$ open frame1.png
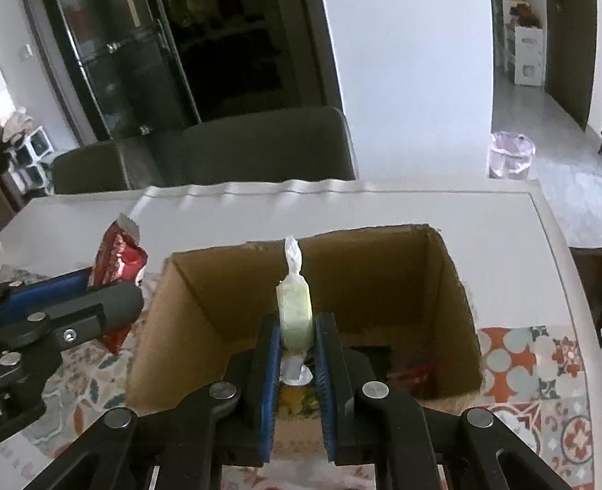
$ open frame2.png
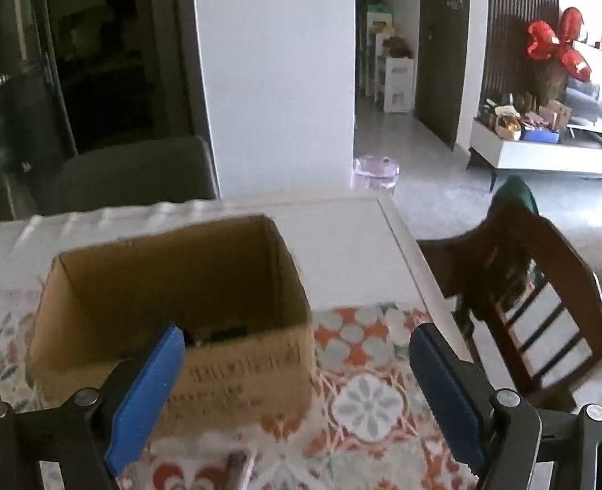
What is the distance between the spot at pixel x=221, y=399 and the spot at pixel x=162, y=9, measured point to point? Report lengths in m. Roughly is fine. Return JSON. {"answer_m": 1.5}
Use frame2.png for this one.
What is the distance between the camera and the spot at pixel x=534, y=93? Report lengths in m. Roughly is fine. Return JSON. {"answer_m": 1.9}
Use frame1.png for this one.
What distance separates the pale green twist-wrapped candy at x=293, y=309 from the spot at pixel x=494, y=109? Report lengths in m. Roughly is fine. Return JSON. {"answer_m": 2.9}
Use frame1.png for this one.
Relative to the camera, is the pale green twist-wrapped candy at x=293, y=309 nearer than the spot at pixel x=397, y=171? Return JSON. {"answer": true}
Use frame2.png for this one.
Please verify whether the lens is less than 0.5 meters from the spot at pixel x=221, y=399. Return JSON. {"answer": true}
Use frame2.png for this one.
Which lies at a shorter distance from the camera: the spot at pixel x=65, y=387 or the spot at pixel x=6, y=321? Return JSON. {"answer": "spot at pixel x=65, y=387"}
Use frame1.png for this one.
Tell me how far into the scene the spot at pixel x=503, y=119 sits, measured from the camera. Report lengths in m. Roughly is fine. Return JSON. {"answer_m": 2.1}
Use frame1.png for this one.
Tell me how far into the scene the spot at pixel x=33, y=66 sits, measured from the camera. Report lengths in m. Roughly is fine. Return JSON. {"answer_m": 1.3}
